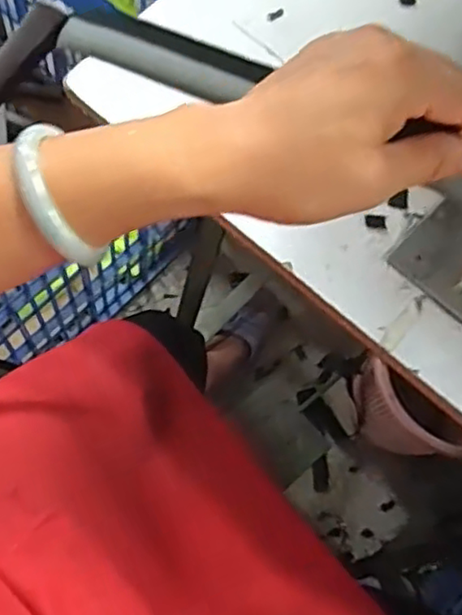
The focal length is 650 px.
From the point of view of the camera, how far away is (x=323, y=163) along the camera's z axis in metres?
0.277

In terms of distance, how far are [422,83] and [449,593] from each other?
85.6 centimetres

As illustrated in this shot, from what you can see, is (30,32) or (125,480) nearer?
(30,32)

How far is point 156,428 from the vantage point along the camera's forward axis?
58.7cm

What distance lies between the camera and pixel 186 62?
357 mm

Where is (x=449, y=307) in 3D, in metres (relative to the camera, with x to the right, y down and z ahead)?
(0.133, 0.003, 0.430)

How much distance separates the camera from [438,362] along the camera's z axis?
0.416 meters

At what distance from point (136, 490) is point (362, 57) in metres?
0.400

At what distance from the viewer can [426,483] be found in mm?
1039

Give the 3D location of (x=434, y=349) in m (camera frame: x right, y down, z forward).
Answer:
(0.122, 0.028, 0.419)

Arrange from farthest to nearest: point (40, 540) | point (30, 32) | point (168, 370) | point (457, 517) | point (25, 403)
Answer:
point (457, 517) → point (168, 370) → point (25, 403) → point (40, 540) → point (30, 32)

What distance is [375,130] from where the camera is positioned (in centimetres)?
27.9

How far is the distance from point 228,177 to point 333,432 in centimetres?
87.4

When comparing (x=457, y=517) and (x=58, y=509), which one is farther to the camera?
(x=457, y=517)

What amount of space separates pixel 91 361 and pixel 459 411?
1.008 feet

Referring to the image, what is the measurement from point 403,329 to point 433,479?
27.31 inches

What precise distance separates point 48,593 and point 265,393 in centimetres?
51.1

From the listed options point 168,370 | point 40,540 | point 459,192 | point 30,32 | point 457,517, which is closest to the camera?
point 459,192

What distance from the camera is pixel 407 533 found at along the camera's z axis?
101.6cm

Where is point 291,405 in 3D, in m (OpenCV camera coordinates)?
(0.079, 0.140, 0.918)

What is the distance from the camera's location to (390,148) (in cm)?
29.0

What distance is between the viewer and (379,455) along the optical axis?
107.0cm

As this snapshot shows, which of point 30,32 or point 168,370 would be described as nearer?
point 30,32
